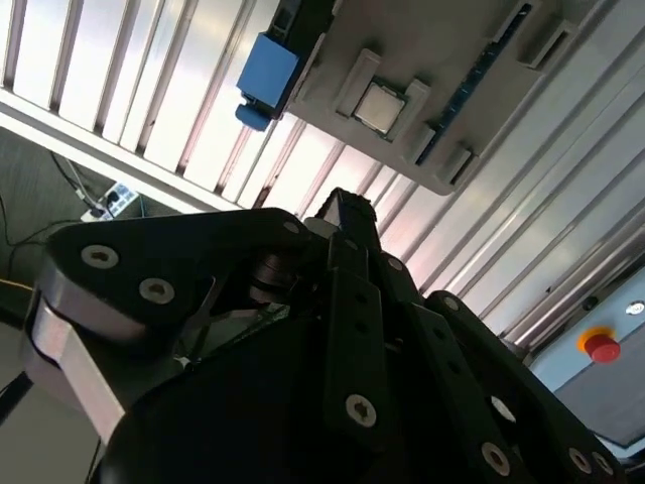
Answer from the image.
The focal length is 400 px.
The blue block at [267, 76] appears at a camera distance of 7.3 in.
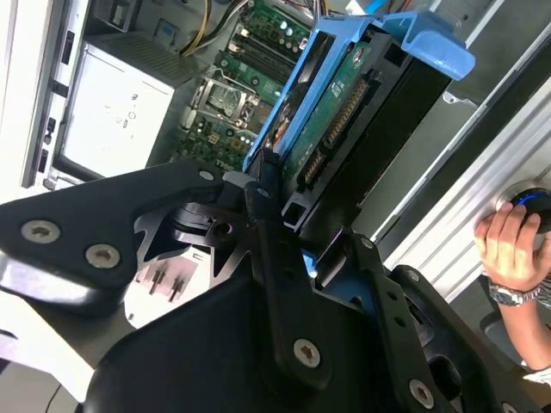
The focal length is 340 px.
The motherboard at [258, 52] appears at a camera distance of 15.8 in.
